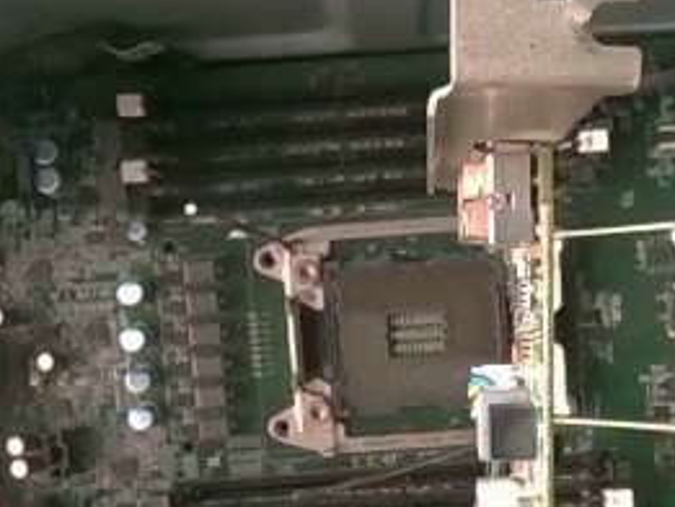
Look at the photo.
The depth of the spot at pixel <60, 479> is 0.346 m.
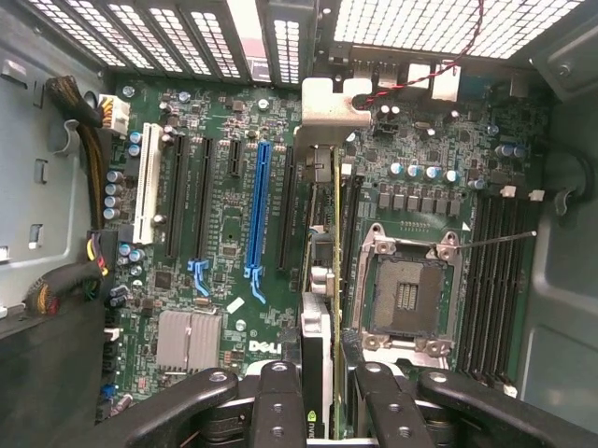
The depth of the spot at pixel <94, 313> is 0.241 m.
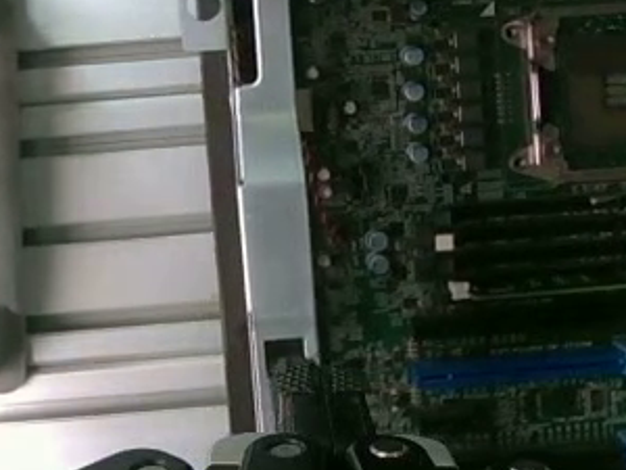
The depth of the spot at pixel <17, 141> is 0.358 m.
